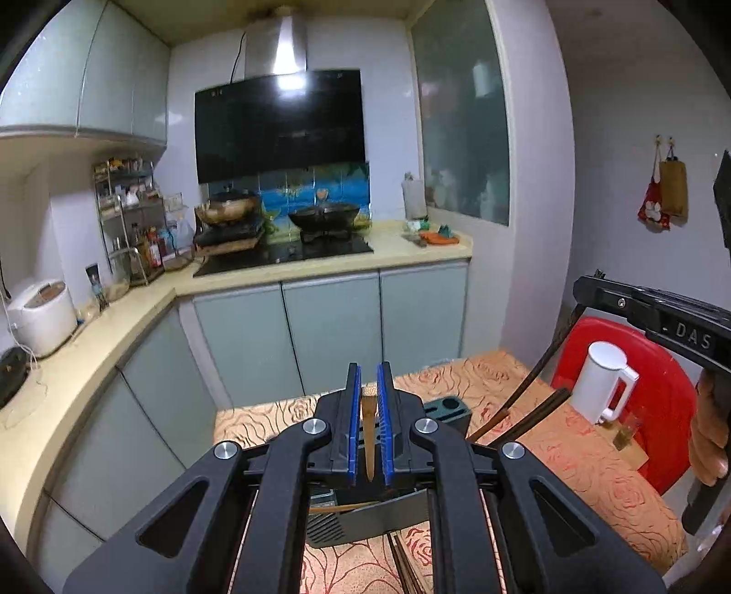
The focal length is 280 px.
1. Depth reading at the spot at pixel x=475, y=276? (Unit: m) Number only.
1.063
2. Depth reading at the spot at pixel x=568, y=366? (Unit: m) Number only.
0.768
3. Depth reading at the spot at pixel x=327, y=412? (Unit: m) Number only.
0.090
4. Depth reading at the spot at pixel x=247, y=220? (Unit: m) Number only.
1.082
